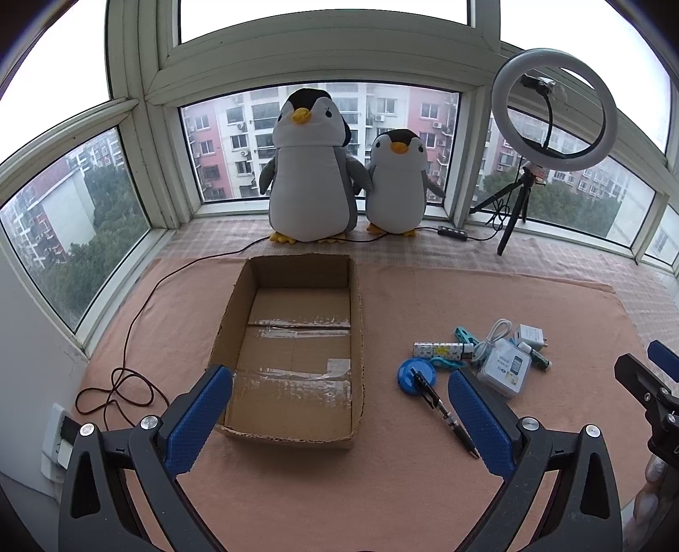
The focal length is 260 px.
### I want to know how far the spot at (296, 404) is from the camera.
29.7 cm

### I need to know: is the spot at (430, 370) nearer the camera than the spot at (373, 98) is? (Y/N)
Y

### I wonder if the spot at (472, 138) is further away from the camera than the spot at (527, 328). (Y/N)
Y

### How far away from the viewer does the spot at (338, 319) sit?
38.5 cm

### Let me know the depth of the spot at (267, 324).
37.8 cm

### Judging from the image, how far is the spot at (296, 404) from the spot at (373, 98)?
56.1 cm

